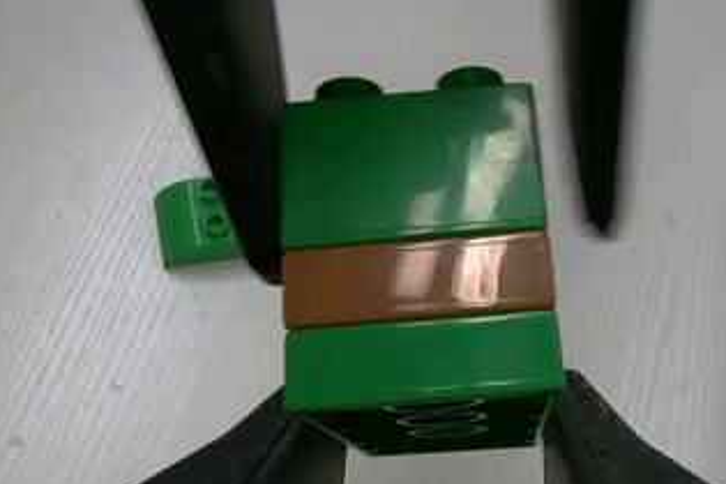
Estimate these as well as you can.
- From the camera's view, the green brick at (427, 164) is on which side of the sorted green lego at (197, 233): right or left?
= right
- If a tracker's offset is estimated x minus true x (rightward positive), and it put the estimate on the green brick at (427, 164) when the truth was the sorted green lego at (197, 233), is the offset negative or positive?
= positive
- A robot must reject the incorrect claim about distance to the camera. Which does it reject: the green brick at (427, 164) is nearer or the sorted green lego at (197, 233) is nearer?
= the sorted green lego is nearer
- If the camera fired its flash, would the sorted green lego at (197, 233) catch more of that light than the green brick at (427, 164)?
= no
